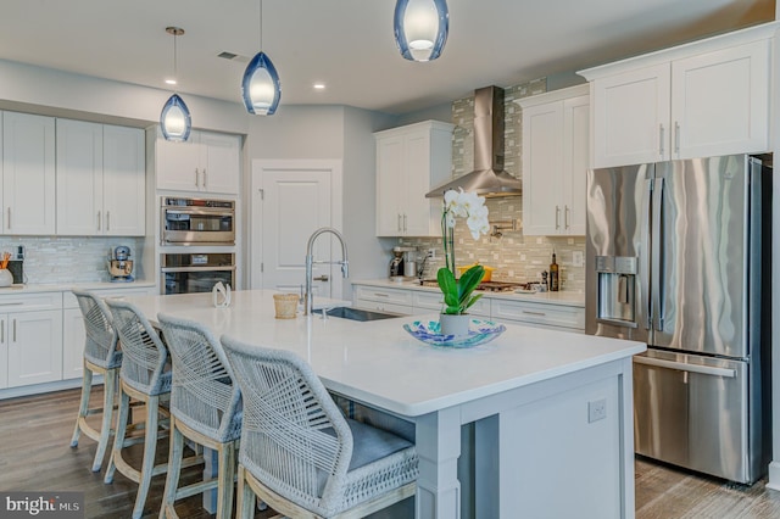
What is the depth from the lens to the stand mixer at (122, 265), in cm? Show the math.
Edge pixels: (120, 245), (120, 281)
Physical span across the line of sight ≈ 34.9 cm
Span in the image = 281 - 245 = 36 px
Focal length ≈ 540 px
Depth = focal length · physical span / span in the image = 540 · 34.9 / 36 = 523.5 cm
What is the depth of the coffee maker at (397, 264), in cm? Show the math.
Edge pixels: (396, 247), (396, 276)
Physical span across the line of sight ≈ 31.8 cm
Span in the image = 276 - 247 = 29 px
Depth = focal length · physical span / span in the image = 540 · 31.8 / 29 = 592.1 cm
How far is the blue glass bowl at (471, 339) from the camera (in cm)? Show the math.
Edge pixels: (405, 330), (505, 328)
Physical span across the line of sight ≈ 36.5 cm
Span in the image = √((505 - 405)² + (330 - 328)²) = 100 px
Depth = focal length · physical span / span in the image = 540 · 36.5 / 100 = 197.1 cm
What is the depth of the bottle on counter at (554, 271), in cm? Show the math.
Edge pixels: (554, 252), (553, 291)
Physical span across the line of sight ≈ 31.5 cm
Span in the image = √((554 - 553)² + (291 - 252)²) = 39 px
Depth = focal length · physical span / span in the image = 540 · 31.5 / 39 = 436.2 cm
